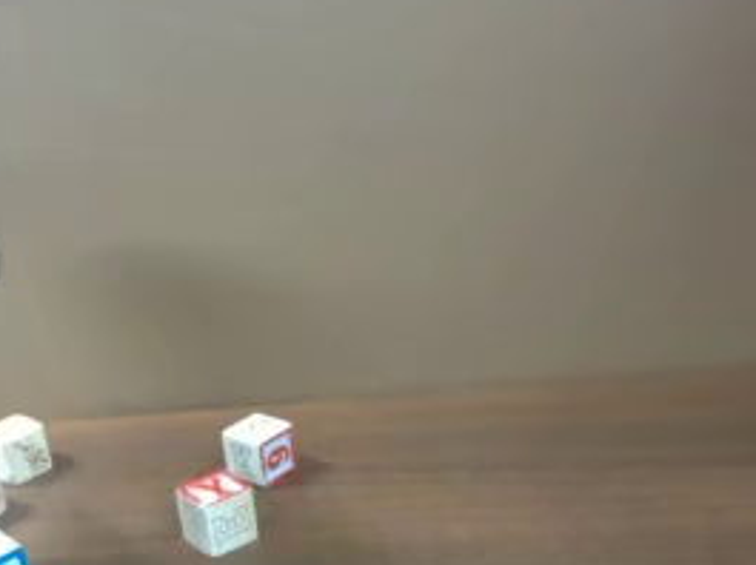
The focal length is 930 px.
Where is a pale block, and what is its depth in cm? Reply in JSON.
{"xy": [218, 509], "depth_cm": 46.4}
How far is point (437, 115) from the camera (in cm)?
55.4
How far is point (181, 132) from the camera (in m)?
0.564
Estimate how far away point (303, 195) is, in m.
0.578
